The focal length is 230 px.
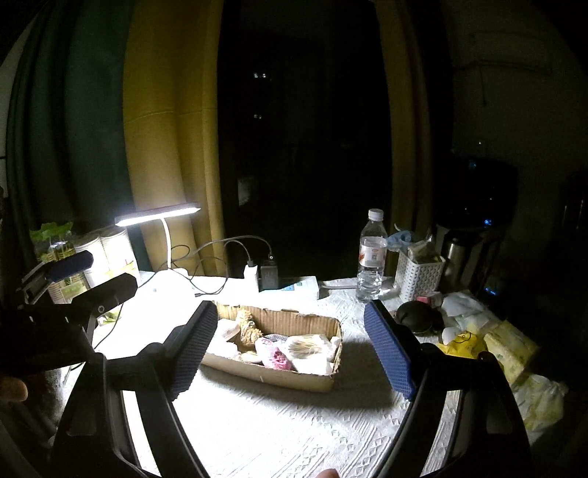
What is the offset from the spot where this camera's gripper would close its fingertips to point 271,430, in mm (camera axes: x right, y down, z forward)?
(-31, 241, 113)

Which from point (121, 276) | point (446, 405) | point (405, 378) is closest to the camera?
point (405, 378)

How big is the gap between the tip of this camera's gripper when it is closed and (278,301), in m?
0.419

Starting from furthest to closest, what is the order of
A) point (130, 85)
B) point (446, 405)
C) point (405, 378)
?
1. point (130, 85)
2. point (446, 405)
3. point (405, 378)

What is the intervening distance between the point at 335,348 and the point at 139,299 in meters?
0.479

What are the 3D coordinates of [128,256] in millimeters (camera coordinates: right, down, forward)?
(-382, 38, 430)

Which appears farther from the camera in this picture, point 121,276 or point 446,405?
point 446,405

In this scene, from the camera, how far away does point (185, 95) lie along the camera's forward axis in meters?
0.496

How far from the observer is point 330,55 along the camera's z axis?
0.692 m

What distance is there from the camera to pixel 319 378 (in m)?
0.275

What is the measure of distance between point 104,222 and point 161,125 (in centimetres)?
34.4

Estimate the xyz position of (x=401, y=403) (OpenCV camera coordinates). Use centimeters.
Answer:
(17.9, 26.5, 26.2)

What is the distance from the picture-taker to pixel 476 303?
39.1cm

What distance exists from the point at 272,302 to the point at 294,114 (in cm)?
65.5

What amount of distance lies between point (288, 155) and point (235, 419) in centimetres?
79.9

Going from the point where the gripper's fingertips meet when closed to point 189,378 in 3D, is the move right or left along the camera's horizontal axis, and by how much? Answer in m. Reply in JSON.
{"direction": "left", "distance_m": 0.044}

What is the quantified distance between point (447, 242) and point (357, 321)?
314 millimetres

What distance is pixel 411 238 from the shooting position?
49.7 centimetres

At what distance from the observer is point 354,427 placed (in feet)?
0.785

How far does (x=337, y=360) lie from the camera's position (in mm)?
298

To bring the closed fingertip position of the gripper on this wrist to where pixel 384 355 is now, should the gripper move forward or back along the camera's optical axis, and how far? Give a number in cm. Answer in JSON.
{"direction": "back", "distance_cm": 4.1}

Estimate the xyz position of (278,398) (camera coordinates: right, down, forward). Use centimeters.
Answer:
(-2.1, 25.4, 29.7)

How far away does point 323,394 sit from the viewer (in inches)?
11.92

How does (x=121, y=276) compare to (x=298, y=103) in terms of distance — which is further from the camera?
(x=298, y=103)

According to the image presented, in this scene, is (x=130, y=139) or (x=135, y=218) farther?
(x=130, y=139)

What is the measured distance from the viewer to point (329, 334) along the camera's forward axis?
39.6cm

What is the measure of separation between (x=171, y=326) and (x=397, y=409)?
47.9 cm
